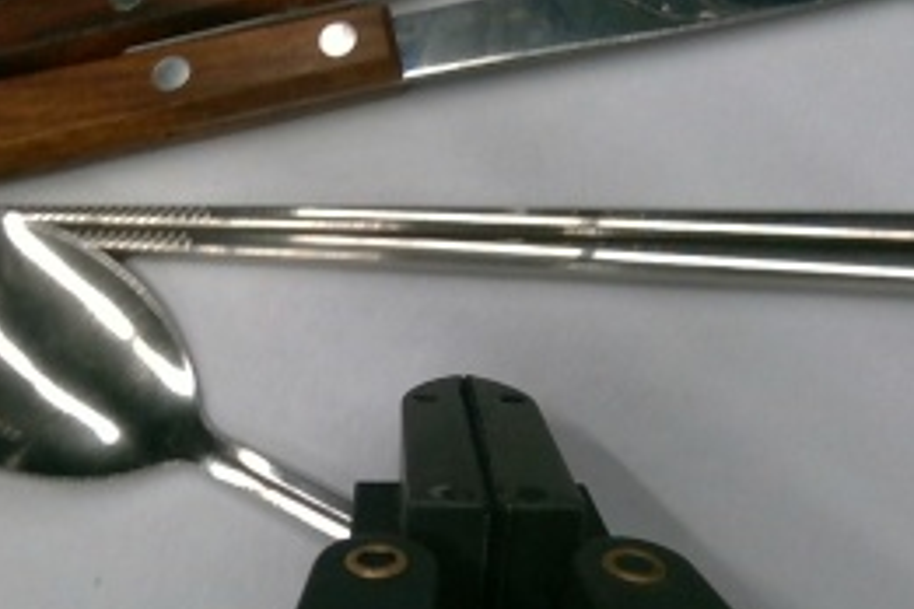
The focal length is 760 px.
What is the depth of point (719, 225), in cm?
11.8
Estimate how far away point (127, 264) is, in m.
0.123
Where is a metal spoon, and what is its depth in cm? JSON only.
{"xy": [15, 344], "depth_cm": 11.7}
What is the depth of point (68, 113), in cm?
12.0
